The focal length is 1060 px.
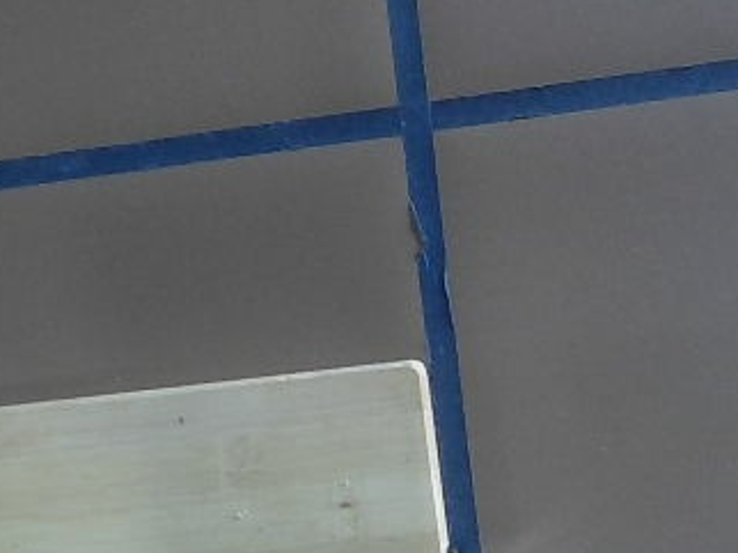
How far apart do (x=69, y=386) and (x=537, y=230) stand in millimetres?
171

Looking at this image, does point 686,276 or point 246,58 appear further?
point 246,58

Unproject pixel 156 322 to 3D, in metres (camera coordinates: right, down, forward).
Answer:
(-0.073, 0.016, 0.377)

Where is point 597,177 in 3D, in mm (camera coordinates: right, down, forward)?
(76, -33, 349)

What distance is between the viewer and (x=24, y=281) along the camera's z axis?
1.263 feet

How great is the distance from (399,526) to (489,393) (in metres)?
0.053

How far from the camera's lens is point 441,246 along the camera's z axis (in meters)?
0.358

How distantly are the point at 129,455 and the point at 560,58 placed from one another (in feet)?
0.644

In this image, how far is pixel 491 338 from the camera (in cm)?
35.6

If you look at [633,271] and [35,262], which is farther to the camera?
[35,262]

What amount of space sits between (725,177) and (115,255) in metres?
0.210

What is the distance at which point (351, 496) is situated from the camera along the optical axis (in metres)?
0.353

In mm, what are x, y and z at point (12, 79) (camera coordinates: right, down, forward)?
(-124, -69, 384)

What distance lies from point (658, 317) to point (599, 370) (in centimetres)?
2.7

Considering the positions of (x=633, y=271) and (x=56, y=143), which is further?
(x=56, y=143)

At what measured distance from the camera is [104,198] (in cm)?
37.9

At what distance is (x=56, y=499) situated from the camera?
14.60 inches

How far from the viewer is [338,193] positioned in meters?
0.364

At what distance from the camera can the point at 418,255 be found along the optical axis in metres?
0.360

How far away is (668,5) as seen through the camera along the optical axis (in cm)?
34.3

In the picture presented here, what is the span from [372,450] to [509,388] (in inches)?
1.98
